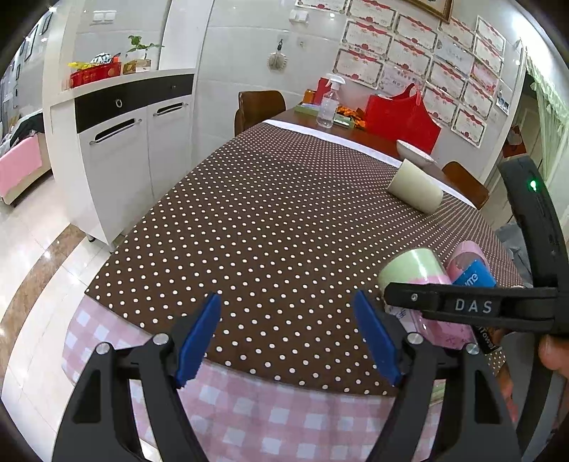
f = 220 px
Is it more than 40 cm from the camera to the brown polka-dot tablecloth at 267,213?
no
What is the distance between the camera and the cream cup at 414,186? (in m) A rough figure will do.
I'd say 0.35 m.
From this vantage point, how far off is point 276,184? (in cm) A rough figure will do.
The camera is 32 cm from point 276,184.
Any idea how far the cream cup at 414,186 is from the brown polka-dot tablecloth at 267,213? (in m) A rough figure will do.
~0.28 m
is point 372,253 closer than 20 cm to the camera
no
